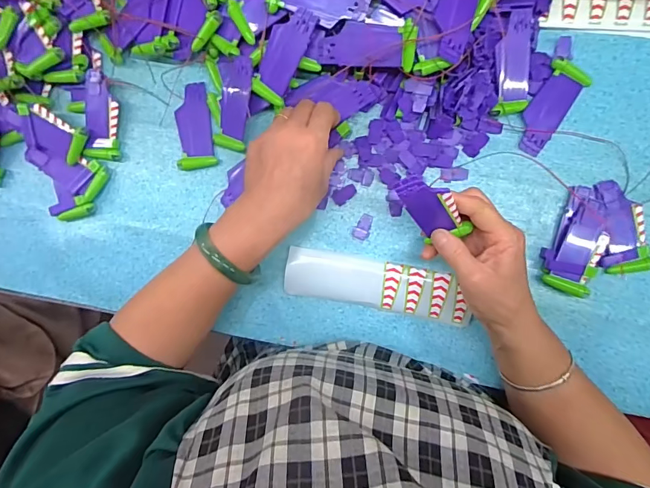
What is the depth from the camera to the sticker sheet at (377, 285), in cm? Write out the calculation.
Edge pixels: (285, 269), (465, 302)
Real span across the view: about 19.1 cm
Span in the image = sqrt((465 - 285)^2 + (302 - 269)^2) = 183 px
Focal length: about 410 px
Distance = focal length * real span / span in the image = 410 * 19.1 / 183 = 42.8 cm
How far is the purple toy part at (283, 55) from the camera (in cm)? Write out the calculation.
Edge pixels: (300, 9), (262, 110)
Real span across the view: about 10.2 cm
Span in the image = sqrt((300 - 262)^2 + (110 - 9)^2) = 108 px
Distance = focal length * real span / span in the image = 410 * 10.2 / 108 = 38.7 cm
